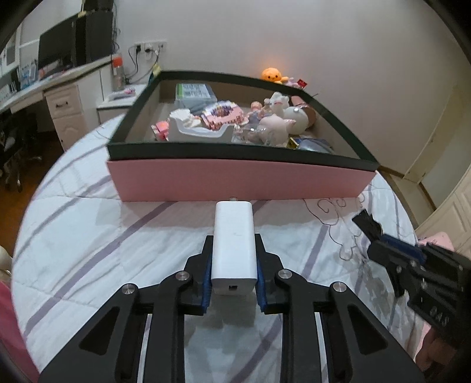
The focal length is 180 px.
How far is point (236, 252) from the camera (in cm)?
8.8
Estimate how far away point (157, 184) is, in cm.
13.3
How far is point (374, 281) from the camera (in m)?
0.12
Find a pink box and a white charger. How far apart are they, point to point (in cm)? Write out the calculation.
Pink box: at (235, 180), depth ≈ 14.4 cm
White charger: at (233, 244), depth ≈ 9.1 cm
Offset in the image plane ≈ 3.7 cm
Depth offset = 14.4 - 9.1 = 5.3 cm
Straight-line distance = √(offset in the image plane² + depth offset²) = √(3.7² + 5.3²) = 6.5 cm
